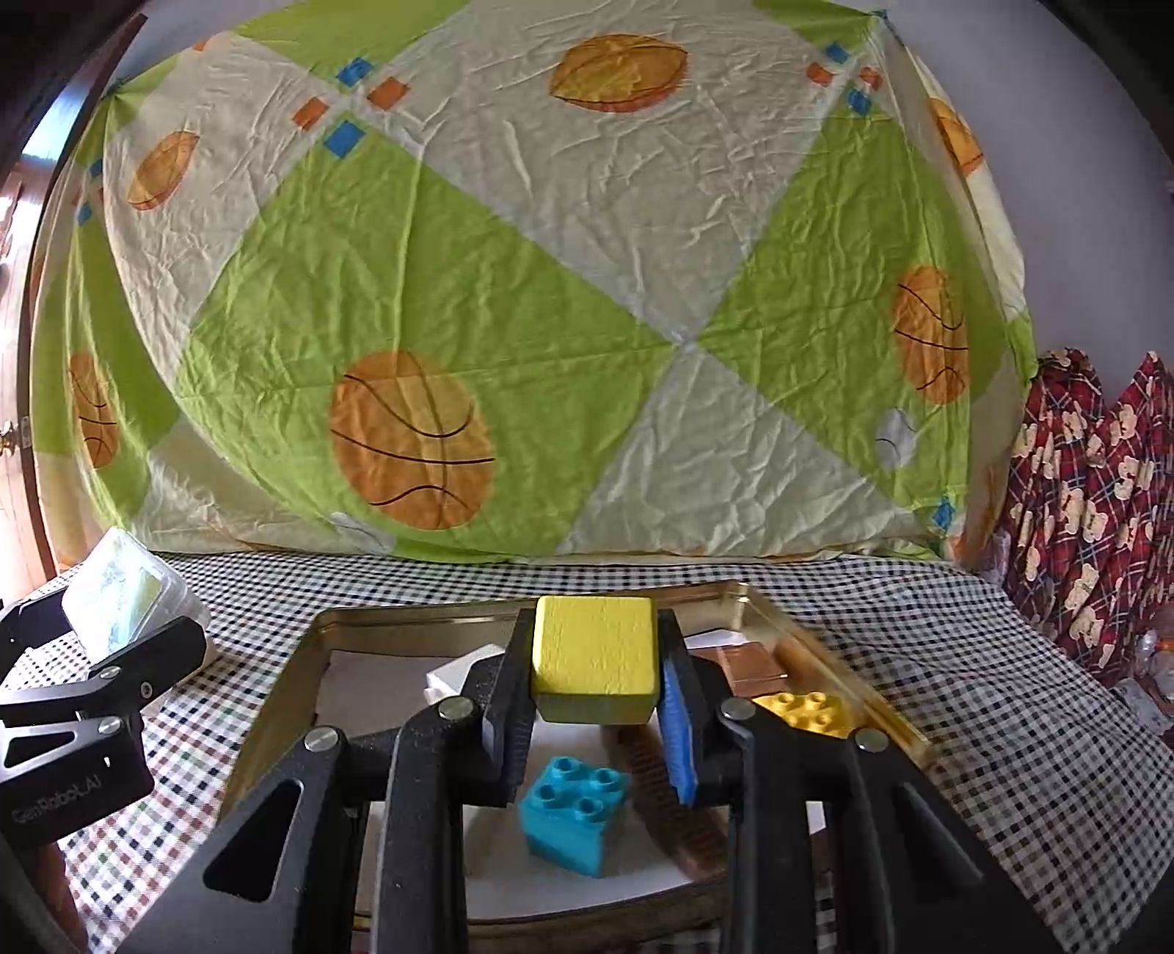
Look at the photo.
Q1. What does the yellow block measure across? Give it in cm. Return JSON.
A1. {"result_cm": 3}

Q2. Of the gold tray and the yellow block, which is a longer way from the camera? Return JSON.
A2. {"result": "gold tray"}

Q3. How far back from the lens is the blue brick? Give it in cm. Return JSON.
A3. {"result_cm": 13}

